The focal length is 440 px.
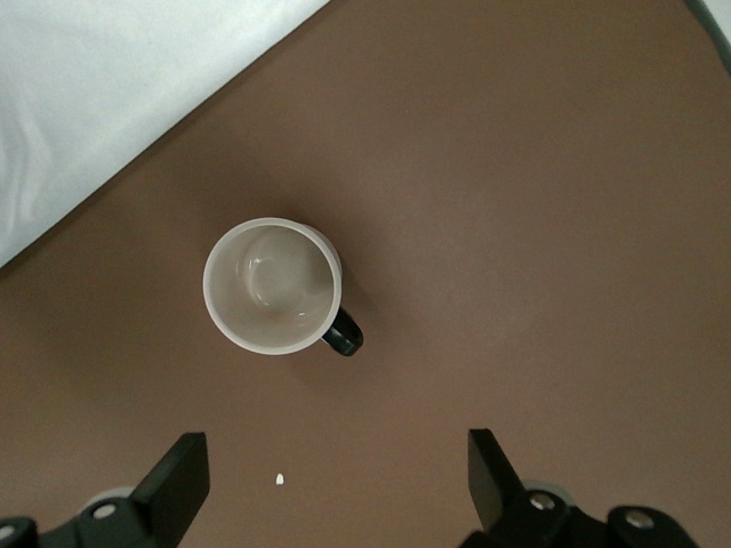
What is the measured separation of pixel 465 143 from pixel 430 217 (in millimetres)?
70

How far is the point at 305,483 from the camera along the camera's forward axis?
411mm

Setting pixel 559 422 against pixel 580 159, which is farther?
pixel 559 422

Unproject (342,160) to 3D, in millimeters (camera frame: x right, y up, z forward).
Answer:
(-22, 99, 379)

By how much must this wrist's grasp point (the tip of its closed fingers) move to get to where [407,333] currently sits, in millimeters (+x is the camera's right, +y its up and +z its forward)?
(46, 8, 232)

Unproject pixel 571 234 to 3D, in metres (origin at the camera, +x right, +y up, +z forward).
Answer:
(0.179, 0.036, 0.387)

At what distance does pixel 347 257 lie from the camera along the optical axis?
1.274ft

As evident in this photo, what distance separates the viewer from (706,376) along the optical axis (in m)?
0.402

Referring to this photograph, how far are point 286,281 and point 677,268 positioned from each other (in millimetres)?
349

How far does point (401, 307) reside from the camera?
1.290 ft

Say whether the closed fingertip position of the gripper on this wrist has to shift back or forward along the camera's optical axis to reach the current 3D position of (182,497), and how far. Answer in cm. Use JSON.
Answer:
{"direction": "back", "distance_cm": 3.6}

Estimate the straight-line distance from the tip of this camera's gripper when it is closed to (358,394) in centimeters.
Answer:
24.3

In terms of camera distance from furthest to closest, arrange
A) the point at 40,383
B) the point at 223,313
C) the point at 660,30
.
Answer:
the point at 40,383 → the point at 660,30 → the point at 223,313

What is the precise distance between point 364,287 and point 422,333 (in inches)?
2.61

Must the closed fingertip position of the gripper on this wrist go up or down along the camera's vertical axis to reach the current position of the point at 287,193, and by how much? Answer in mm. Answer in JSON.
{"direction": "up", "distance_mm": 131}

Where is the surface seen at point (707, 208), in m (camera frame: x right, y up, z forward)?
(0.298, 0.059, 0.385)

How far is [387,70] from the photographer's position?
0.371 meters

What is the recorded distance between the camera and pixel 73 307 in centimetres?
39.1

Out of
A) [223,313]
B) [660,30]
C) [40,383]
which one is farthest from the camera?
[40,383]

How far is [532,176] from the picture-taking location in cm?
38.1

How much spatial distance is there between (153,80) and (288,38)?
0.119 metres

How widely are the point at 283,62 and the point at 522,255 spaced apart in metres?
0.263

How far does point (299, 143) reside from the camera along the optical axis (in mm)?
377

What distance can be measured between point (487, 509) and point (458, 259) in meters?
0.280

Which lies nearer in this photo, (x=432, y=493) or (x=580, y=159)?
(x=580, y=159)

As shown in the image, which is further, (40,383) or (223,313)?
(40,383)

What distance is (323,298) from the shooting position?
0.389 meters
